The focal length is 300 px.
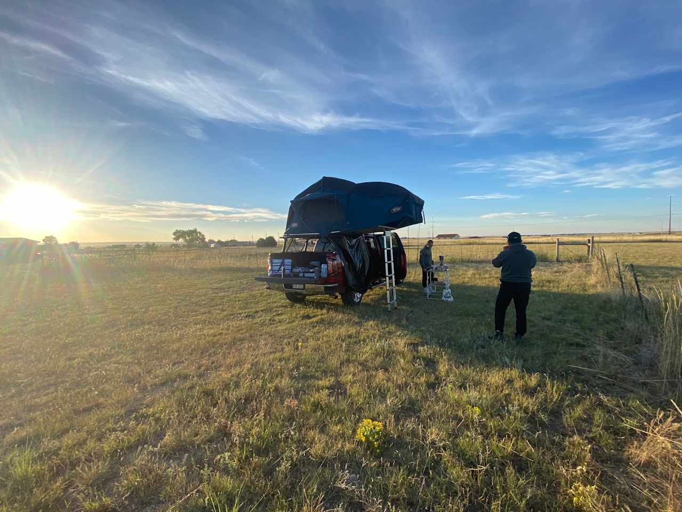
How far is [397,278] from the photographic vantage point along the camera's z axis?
31.6ft

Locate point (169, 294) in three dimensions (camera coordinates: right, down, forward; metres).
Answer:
(-5.62, 1.25, 9.73)

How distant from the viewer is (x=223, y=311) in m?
7.25

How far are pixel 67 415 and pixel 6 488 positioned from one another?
3.24 feet

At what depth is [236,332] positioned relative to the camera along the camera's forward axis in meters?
5.54

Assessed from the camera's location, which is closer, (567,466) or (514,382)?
(567,466)

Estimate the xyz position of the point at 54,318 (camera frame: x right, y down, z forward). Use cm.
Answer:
(-660, 143, 686)

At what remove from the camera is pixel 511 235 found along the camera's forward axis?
5.06 metres

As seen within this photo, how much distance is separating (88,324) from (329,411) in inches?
248

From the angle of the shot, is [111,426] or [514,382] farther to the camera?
[514,382]

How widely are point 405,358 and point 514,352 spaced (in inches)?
63.2

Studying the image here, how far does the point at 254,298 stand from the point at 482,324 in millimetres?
5988

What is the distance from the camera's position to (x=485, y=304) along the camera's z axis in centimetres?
745

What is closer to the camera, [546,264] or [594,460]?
[594,460]

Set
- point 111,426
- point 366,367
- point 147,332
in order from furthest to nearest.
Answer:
point 147,332 → point 366,367 → point 111,426

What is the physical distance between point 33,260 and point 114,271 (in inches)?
392

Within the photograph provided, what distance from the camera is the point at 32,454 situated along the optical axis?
2.28m

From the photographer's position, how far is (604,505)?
70.9 inches

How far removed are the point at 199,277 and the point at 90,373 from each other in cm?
1073

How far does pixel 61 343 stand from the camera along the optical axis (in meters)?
5.11

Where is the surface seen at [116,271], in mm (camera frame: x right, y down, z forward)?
(-11973, 810, 15859)

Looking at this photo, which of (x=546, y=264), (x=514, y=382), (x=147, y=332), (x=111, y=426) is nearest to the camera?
(x=111, y=426)

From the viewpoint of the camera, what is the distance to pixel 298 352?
444cm
